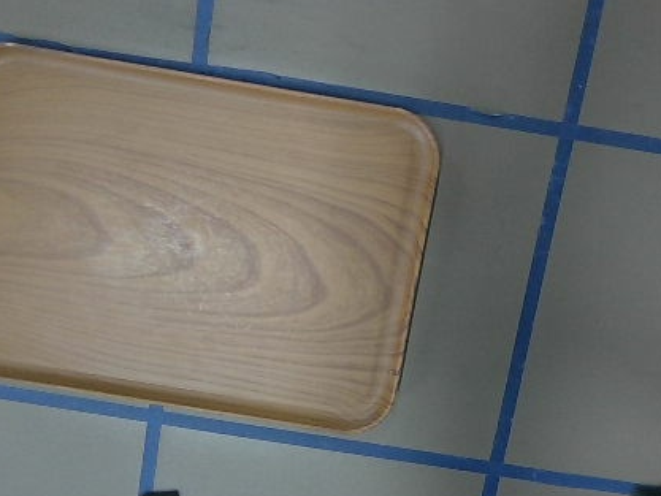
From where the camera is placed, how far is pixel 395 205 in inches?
19.14

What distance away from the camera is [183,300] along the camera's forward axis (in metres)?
0.50

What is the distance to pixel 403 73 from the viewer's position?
47.0 centimetres

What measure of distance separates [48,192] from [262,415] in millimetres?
210

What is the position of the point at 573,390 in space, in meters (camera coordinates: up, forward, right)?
(-0.099, 0.508, 0.169)

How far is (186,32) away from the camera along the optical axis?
1.538 feet

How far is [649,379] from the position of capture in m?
0.51

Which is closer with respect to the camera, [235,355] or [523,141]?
[523,141]

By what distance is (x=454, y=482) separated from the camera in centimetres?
52.3

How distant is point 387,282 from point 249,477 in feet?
0.57

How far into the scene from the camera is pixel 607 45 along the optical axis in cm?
46.3

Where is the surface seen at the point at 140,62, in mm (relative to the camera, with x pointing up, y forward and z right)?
(120, 474, -122)

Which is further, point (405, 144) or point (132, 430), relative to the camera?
point (132, 430)

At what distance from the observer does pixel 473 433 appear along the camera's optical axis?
51.6 cm

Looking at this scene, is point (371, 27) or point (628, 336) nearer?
point (371, 27)

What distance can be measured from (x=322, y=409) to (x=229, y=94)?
0.23 metres

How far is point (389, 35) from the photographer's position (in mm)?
466

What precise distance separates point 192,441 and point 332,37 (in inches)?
11.57

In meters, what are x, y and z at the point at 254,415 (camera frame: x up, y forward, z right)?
(-0.118, 0.517, -0.053)

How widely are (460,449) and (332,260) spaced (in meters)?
0.16

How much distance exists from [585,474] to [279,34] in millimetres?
371
